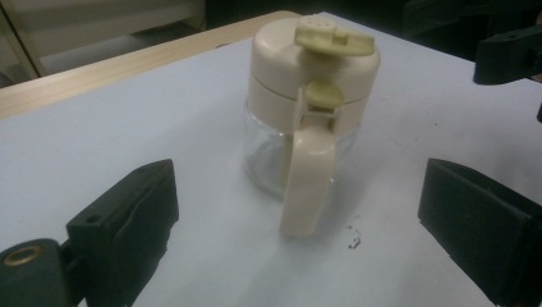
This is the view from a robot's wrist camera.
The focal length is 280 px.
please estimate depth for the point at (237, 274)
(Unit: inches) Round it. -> That's 7 in.
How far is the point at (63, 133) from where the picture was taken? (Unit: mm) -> Depth: 250 mm.
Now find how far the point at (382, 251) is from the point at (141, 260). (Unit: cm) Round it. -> 18 cm or so.
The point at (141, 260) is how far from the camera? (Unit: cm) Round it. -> That's 7 cm.
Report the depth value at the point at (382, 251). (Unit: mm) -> It's about 197 mm away.
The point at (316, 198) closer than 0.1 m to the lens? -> No.
